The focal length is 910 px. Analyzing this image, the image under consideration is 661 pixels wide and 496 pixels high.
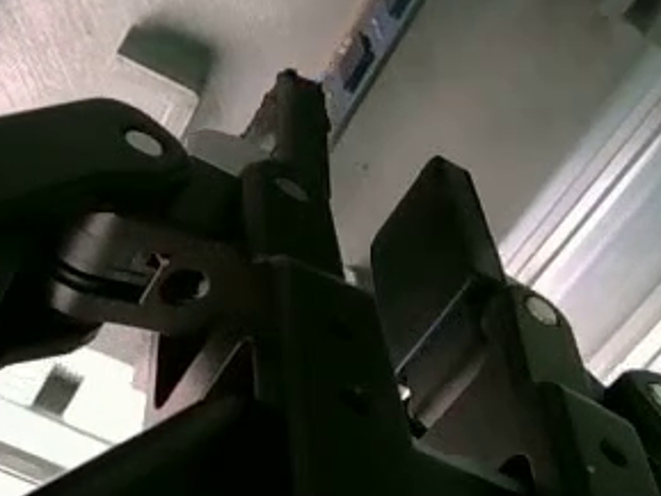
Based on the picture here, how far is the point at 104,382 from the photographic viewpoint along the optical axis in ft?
0.734

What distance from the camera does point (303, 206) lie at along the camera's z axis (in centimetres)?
11.8

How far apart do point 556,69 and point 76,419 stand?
14.4 cm

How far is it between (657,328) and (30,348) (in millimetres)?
161

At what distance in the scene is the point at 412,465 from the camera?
0.083m

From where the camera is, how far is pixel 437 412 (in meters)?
0.128

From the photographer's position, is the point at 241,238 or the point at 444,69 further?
the point at 444,69

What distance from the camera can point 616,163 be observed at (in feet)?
0.641

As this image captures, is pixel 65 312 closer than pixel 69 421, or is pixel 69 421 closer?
pixel 65 312

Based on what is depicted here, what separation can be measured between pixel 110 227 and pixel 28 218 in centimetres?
1.1

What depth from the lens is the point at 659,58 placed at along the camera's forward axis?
0.183 metres

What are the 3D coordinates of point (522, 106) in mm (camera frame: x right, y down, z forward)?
(38, -29, 183)

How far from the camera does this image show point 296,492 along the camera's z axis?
0.250 feet

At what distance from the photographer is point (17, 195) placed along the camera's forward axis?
0.304 feet

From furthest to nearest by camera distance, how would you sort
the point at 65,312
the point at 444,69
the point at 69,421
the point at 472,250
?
the point at 69,421 > the point at 444,69 > the point at 472,250 > the point at 65,312

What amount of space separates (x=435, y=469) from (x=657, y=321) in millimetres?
143

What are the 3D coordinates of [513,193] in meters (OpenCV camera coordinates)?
(0.039, -0.012, 0.194)

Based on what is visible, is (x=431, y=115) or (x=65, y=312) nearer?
(x=65, y=312)

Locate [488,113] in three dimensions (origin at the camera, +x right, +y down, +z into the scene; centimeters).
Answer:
(3.2, -2.7, 18.4)

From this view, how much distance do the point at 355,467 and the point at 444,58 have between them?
0.377 ft

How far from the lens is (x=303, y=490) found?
75 mm

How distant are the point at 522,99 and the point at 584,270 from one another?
0.158 feet

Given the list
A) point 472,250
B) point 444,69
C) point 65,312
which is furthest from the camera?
point 444,69
